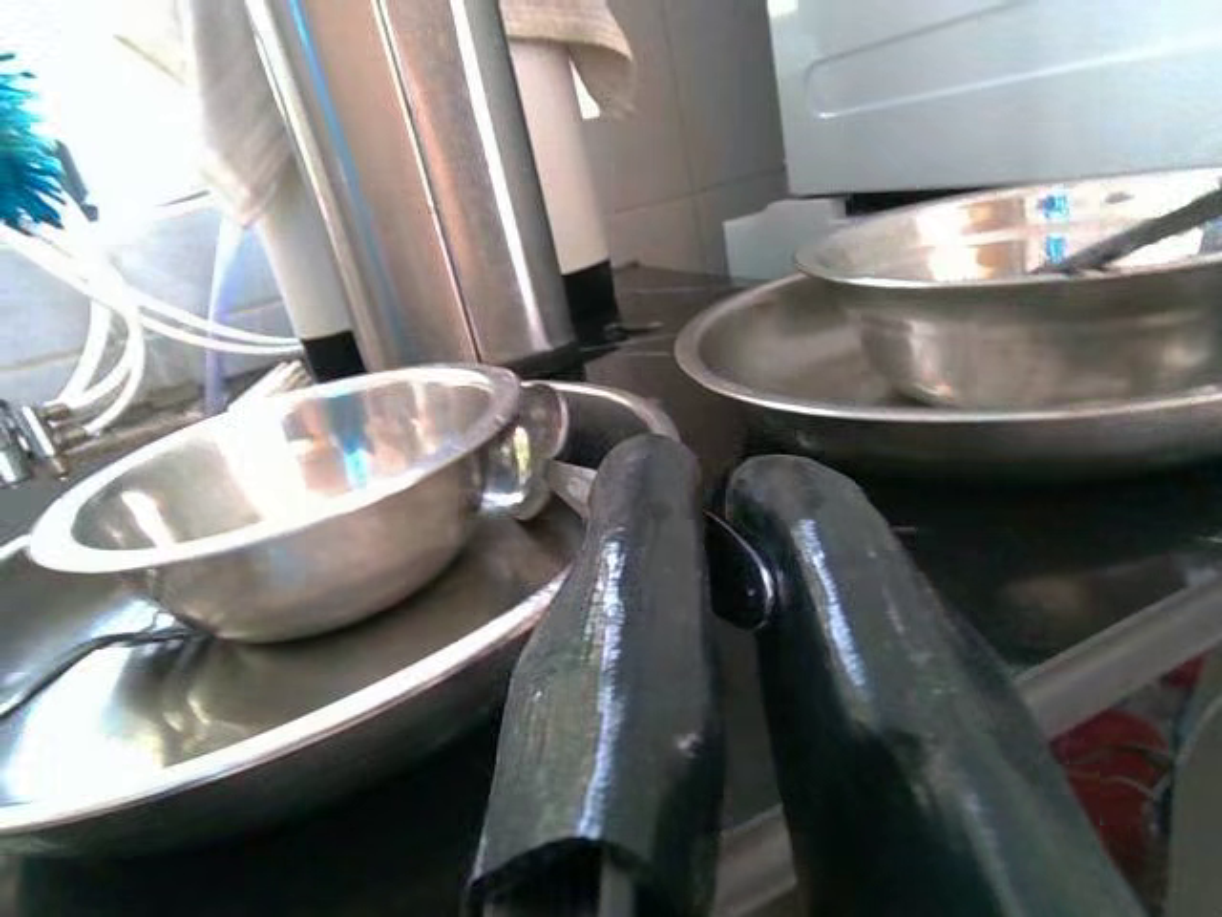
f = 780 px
depth of the small steel bowl located at 337,476:
236mm
the small steel bowl located at 337,476 real width:
114mm
